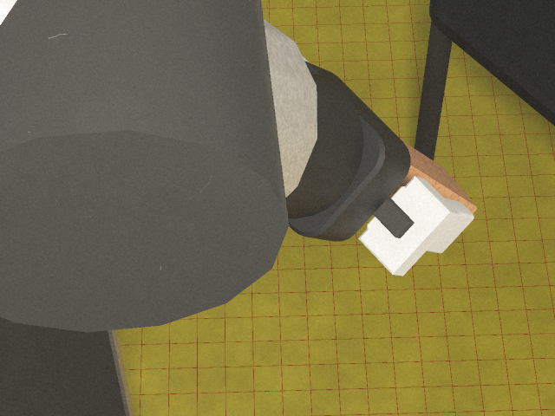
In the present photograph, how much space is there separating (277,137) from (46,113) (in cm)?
7.8

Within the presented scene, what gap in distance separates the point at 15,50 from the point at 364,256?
1.599 meters

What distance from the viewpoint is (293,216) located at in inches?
20.22

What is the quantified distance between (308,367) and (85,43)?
151.3 centimetres

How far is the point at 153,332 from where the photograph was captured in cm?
187.2

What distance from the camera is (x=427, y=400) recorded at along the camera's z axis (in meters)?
1.814

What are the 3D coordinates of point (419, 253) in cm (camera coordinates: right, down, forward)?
(5.6, 1.8, 54.7)

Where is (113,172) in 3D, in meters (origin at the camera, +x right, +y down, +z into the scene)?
(-0.042, -0.009, 0.351)

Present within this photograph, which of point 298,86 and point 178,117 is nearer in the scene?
point 178,117

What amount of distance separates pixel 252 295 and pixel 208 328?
7.9 cm

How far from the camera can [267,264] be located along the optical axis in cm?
39.5

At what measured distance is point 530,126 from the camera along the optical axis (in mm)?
2066

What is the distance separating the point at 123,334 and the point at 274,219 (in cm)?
151.7

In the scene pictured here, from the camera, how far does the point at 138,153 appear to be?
1.133ft

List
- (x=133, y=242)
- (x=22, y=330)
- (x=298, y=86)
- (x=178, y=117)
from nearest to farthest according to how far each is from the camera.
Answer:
(x=178, y=117) → (x=133, y=242) → (x=298, y=86) → (x=22, y=330)

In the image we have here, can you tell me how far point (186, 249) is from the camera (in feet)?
1.261

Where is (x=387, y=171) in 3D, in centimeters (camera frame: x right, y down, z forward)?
(4.1, -1.4, 51.9)

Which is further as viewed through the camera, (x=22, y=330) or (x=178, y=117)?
(x=22, y=330)

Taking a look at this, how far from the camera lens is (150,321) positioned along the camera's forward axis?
41.6cm

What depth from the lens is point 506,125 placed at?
81.39 inches

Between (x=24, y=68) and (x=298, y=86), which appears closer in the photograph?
(x=24, y=68)

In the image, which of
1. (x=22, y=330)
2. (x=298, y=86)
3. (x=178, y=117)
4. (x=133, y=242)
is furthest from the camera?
(x=22, y=330)

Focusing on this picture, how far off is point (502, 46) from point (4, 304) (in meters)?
1.218
